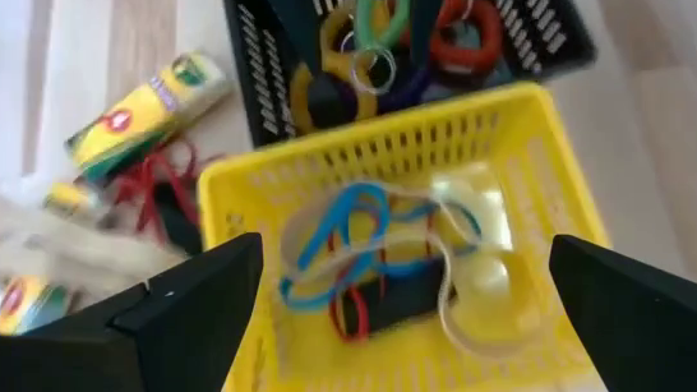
find the forward offset of the yellow basket at (494, 128) from the fingertips along the gripper's pointing direction
Tell me briefly. Answer: Around 93 mm forward.
Give me the range from the camera to the tan strip at (143, 18). Tell me briefly. Answer: I'd estimate 275 mm.
Looking at the gripper, is the tan strip at (143, 18) off to its left or its right? Tell me briefly. Answer: That's left.
